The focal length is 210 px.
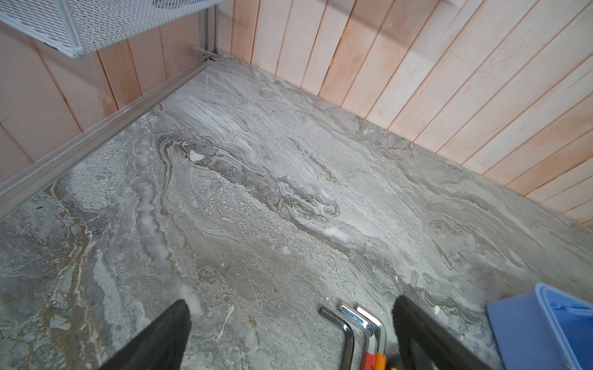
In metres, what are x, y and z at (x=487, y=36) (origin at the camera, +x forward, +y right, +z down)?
(0.395, 0.372, -0.273)

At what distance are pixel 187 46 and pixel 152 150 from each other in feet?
1.023

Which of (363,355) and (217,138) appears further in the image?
(217,138)

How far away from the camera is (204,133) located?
334 mm

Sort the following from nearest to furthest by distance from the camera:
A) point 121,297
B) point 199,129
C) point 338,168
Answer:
point 121,297, point 199,129, point 338,168

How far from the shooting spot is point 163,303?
19.9cm

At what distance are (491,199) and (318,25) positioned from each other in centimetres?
54.2

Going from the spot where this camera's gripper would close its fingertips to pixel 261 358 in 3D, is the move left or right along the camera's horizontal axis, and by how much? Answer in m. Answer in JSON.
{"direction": "left", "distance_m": 0.027}

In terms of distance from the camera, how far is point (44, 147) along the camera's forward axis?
28.1 centimetres

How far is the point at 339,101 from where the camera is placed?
538mm

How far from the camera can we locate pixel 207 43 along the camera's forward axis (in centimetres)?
50.3

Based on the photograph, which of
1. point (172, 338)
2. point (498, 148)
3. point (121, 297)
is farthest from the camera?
point (498, 148)

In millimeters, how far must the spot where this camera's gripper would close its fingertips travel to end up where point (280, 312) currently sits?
148

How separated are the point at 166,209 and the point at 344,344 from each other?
247 millimetres

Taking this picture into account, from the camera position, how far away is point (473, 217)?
423mm

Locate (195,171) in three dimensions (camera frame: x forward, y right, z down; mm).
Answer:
(291, -134, -25)

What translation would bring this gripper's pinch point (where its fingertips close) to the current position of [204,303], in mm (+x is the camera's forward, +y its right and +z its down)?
(114, -86, 55)

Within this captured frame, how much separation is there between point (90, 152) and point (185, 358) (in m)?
0.256

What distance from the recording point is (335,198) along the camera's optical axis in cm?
33.9

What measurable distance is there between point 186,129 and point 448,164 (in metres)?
0.585

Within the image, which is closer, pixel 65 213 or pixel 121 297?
pixel 121 297

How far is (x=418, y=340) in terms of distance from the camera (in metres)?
0.076

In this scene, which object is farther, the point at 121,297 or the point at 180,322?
the point at 121,297

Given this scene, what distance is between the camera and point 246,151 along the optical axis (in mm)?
340

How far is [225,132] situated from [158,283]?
0.228 metres

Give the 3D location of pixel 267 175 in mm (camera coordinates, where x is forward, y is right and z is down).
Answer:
(324, -36, -21)

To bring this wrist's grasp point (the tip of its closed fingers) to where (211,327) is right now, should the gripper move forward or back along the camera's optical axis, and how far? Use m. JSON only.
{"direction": "forward", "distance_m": 0.105}
